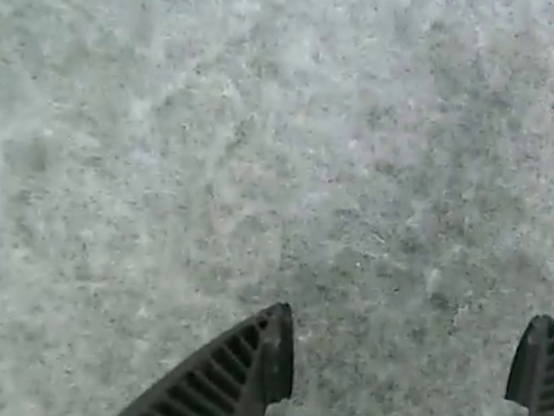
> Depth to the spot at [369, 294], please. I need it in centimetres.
15.6cm from the camera.
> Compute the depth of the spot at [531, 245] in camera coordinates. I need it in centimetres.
I'd say 16.4cm.
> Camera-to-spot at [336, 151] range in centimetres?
Estimated at 16.5cm.
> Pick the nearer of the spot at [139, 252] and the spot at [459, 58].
It looks like the spot at [139, 252] is nearer.
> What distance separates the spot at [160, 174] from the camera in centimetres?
About 15.9cm from the camera.
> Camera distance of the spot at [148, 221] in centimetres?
The depth is 15.5cm.
